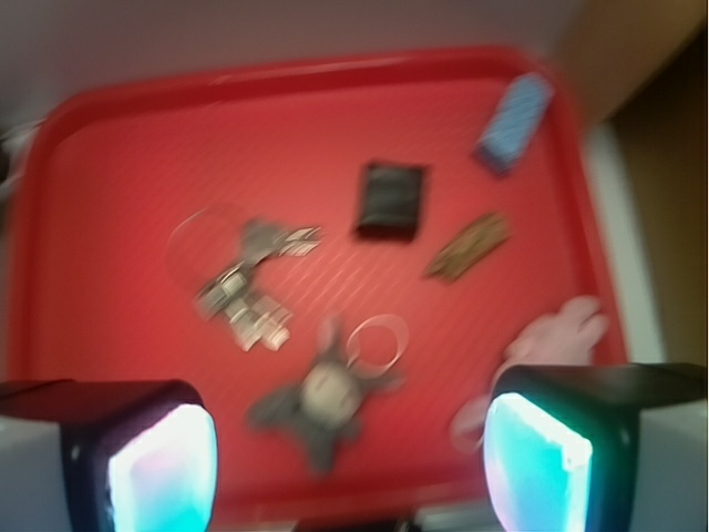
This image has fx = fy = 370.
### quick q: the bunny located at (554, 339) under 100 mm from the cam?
no

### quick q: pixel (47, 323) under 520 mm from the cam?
yes

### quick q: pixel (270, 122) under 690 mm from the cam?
yes

